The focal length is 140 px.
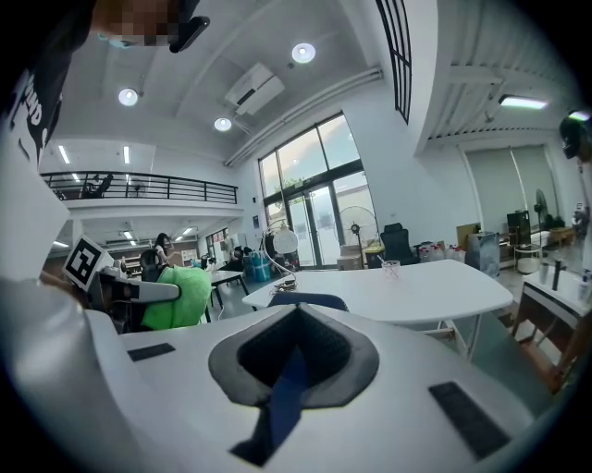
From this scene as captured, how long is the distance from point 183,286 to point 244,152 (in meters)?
5.872

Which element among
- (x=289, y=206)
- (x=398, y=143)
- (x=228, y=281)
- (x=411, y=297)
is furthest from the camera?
(x=289, y=206)

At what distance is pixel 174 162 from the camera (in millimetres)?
3522

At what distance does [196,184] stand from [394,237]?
5909 millimetres

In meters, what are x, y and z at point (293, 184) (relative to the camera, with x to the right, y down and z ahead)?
(-0.102, -1.664, 4.366)

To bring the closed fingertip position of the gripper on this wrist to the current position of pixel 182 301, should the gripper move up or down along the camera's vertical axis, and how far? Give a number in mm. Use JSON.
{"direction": "down", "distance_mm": 55}

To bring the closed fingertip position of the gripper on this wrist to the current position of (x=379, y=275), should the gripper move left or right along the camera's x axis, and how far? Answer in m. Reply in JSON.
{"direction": "right", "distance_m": 0.491}

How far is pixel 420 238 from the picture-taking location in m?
2.422

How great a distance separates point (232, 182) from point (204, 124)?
253.6 centimetres

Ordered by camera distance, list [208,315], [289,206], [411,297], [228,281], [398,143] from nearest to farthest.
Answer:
[411,297], [208,315], [228,281], [398,143], [289,206]

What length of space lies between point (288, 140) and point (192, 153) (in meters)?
3.552

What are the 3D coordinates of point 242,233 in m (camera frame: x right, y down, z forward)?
(-2.148, -0.097, 5.362)

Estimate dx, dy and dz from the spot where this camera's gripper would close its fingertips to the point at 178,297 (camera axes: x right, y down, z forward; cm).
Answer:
(-18.4, 4.7, 7.1)

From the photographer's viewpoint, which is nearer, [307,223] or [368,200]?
[368,200]

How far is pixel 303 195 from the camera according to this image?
4.205 metres

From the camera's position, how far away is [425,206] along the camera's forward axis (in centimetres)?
231.3

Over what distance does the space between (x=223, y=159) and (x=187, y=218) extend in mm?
2825

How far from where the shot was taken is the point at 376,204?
2.942 meters

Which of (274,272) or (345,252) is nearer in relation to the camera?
(345,252)

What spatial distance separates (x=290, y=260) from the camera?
4.242m

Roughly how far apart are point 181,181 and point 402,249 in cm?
628.0

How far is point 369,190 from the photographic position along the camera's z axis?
3.117 metres

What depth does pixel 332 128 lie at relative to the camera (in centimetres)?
356.2

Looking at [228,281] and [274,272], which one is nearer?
[228,281]

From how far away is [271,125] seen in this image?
3.744m

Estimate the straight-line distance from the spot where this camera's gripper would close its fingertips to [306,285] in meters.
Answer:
0.784

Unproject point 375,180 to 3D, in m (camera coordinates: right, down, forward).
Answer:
(1.829, -1.292, 2.908)
